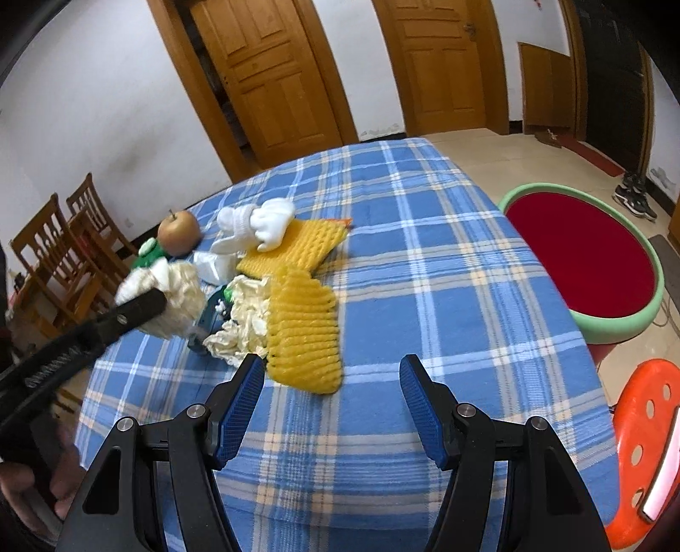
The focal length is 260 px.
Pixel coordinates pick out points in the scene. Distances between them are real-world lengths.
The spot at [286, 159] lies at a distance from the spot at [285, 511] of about 2303 mm.
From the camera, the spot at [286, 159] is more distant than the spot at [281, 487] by 1886 mm.
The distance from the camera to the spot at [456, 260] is 203 mm.
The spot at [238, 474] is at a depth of 135 mm.
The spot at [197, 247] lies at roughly 347 mm from the camera.
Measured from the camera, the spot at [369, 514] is 104 mm away.
